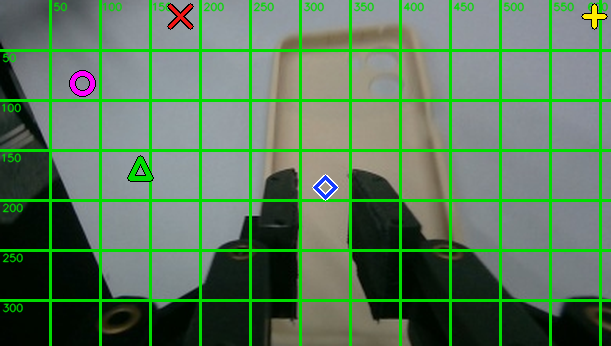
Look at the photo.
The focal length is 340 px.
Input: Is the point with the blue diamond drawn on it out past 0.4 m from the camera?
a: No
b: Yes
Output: a
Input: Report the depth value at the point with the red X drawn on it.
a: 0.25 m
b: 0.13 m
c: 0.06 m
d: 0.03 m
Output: a
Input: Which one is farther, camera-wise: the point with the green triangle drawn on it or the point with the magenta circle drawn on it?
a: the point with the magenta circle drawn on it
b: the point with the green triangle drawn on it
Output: a
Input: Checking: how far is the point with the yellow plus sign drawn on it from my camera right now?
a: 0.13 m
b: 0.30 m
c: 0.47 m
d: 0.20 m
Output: d
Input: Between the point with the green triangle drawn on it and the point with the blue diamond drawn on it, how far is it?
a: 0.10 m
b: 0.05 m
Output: a
